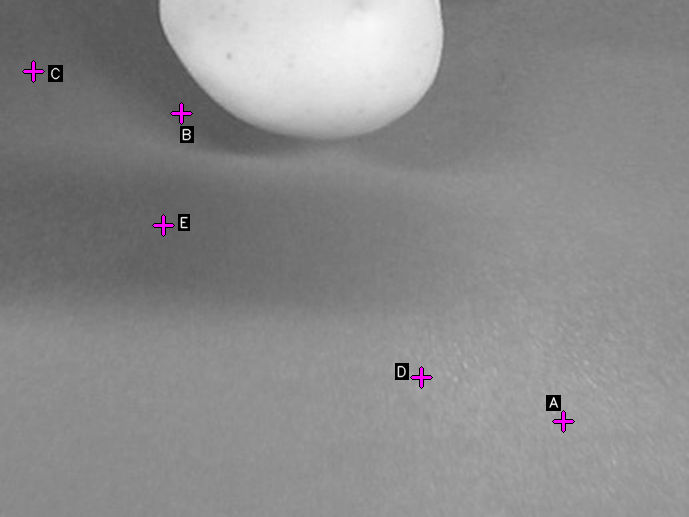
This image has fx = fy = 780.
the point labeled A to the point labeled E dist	4 inches
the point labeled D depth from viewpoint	7 inches
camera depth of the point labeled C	7 inches
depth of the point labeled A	7 inches
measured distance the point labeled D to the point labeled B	3 inches
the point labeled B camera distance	7 inches
